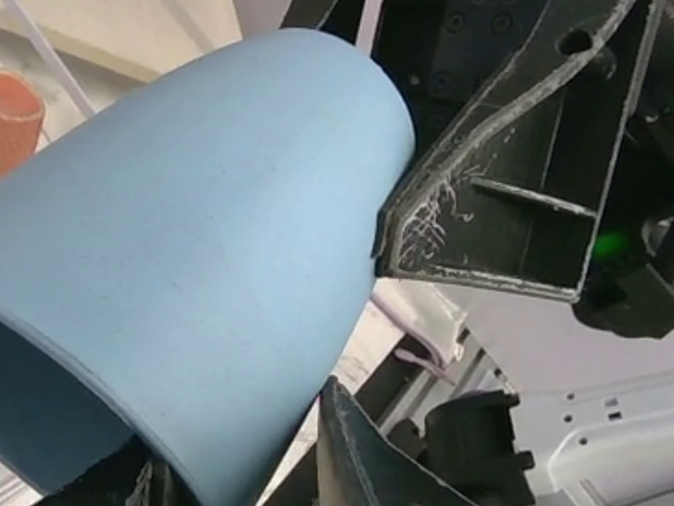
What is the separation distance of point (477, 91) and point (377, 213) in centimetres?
5.6

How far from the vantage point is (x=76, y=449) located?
0.513ft

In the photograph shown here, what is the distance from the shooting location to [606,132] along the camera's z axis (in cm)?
19.0

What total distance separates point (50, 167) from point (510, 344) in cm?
77.5

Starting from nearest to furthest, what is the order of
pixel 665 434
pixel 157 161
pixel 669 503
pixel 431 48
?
pixel 157 161, pixel 431 48, pixel 665 434, pixel 669 503

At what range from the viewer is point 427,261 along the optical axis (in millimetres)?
167

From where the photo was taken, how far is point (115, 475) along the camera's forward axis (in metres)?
0.091

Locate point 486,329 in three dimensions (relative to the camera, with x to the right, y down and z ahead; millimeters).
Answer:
(172, 90, 860)

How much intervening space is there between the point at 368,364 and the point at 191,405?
1.974 feet

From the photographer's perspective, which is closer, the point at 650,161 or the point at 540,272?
the point at 540,272

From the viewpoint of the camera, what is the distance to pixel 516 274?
0.626ft

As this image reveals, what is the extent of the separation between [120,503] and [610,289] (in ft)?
0.886

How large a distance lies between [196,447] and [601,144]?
0.431 feet

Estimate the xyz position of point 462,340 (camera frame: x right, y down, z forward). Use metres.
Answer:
(0.143, 0.102, 0.846)

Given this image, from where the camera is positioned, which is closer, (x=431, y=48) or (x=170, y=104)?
(x=170, y=104)

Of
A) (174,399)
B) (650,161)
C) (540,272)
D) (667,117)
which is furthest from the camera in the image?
(650,161)

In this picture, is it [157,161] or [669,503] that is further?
[669,503]

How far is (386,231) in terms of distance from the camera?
0.156 meters

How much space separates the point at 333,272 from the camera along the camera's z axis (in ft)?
0.476

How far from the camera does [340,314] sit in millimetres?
148

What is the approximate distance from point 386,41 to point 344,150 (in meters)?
0.081

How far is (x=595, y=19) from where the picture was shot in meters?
0.180

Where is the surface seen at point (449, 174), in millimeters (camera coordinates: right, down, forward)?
(25, -17, 168)
